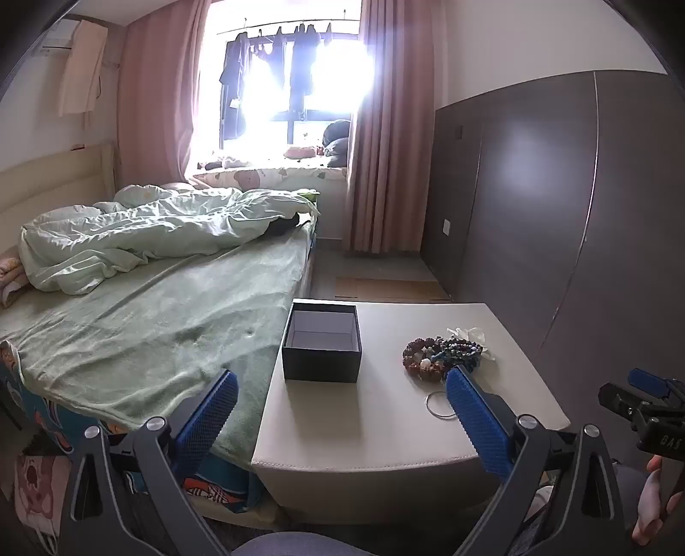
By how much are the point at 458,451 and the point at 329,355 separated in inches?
8.12

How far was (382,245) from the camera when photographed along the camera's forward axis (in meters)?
1.919

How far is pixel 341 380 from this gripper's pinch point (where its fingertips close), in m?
0.242

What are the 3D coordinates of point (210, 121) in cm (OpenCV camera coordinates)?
(-128.1, -166.4, 192.3)

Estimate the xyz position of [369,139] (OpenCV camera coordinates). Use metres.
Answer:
(0.181, -1.021, 1.534)

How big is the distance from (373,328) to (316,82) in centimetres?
261.3

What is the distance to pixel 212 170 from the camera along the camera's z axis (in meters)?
1.914

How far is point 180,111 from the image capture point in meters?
1.330

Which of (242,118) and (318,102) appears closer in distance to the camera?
(242,118)

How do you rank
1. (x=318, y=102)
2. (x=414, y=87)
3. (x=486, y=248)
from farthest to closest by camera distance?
(x=318, y=102), (x=414, y=87), (x=486, y=248)

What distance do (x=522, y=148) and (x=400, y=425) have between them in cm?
106.9

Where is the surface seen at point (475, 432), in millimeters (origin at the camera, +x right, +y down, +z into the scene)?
(48, 50, 76)

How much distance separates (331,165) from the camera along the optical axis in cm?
181.5

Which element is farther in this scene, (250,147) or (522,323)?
(250,147)

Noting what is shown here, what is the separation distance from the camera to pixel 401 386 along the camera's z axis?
356 mm

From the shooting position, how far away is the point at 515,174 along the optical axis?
0.819 metres

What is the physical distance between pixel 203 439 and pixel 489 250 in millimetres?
1262

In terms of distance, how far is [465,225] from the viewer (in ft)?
4.248

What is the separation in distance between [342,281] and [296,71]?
6.279ft

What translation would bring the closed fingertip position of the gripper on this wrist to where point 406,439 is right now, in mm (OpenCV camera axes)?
(77, 142, 143)

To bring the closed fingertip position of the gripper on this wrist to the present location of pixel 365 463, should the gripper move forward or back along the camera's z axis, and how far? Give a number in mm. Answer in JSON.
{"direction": "forward", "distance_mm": 113}

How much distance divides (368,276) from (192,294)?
4.186 feet

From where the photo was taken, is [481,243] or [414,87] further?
[414,87]

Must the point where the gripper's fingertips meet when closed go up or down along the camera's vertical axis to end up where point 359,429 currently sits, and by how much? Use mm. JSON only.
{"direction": "down", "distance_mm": 132}

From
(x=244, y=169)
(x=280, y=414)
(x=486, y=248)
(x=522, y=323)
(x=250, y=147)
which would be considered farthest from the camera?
(x=250, y=147)

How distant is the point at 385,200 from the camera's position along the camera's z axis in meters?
1.755

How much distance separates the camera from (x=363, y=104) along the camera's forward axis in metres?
1.404
